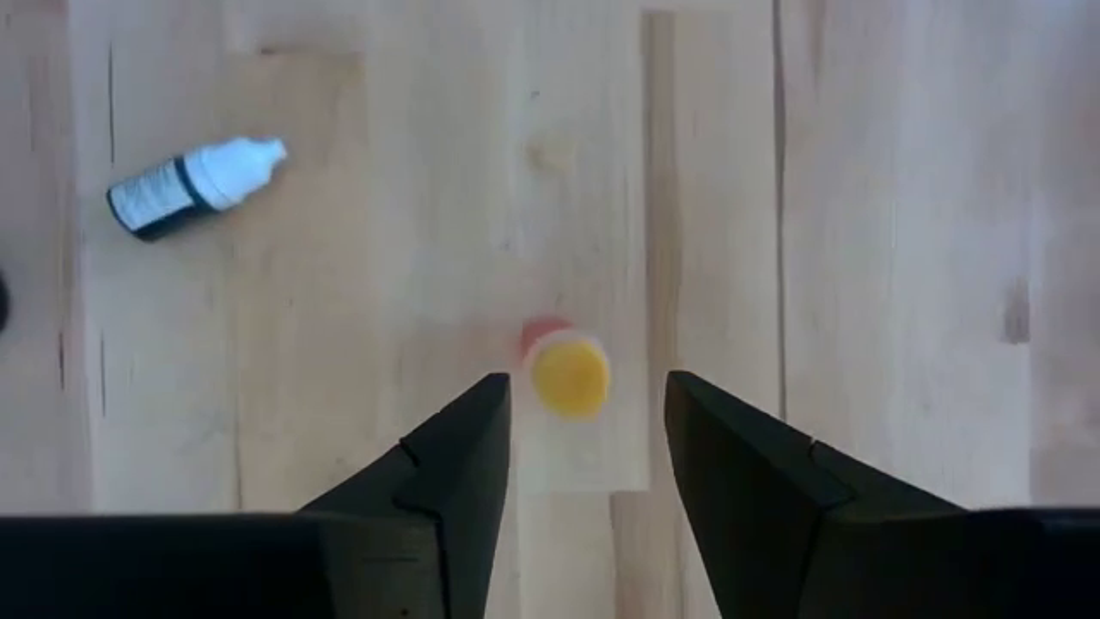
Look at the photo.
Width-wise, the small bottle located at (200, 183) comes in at 1.7 centimeters.
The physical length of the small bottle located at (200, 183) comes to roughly 5.0 centimeters.
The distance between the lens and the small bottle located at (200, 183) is 15.8 centimeters.
